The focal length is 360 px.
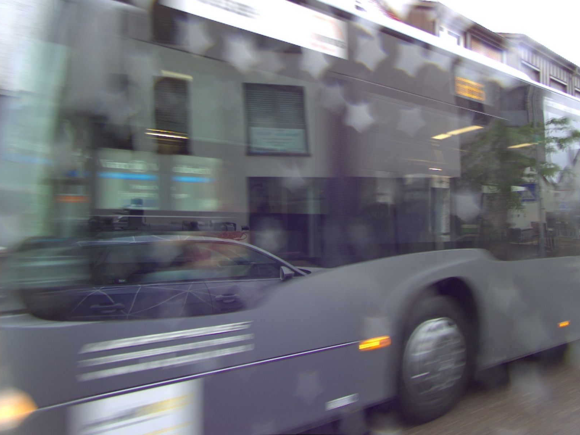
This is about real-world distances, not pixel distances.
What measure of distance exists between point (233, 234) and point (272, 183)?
1.41 ft

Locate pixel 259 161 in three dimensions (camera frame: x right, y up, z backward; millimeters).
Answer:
(-192, 340, -2255)

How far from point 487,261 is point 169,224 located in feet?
8.27

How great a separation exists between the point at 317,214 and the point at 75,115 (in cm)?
131

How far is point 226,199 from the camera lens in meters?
2.08

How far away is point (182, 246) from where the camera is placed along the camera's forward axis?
2.41m

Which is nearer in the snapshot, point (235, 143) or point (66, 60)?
point (66, 60)

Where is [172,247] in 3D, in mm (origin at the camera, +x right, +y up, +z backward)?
(-780, -193, -2403)

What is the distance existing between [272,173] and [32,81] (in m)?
1.26

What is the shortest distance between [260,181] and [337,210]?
0.50m

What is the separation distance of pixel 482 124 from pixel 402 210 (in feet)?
3.41

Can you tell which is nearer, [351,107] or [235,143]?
[235,143]

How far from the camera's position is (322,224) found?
2211mm

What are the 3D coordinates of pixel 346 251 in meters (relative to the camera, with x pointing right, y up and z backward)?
(0.34, -0.20, -2.14)

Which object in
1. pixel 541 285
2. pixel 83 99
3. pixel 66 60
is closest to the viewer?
pixel 83 99

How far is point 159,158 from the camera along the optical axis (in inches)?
68.7

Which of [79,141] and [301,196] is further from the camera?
[301,196]

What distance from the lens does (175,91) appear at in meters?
1.80

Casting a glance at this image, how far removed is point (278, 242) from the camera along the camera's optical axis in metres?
2.44

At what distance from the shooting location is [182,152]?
177cm

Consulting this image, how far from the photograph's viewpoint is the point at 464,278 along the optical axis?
110 inches

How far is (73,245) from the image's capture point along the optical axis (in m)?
1.52

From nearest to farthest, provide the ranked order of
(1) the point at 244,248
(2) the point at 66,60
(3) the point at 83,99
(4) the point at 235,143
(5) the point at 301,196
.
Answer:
(3) the point at 83,99 < (2) the point at 66,60 < (4) the point at 235,143 < (1) the point at 244,248 < (5) the point at 301,196
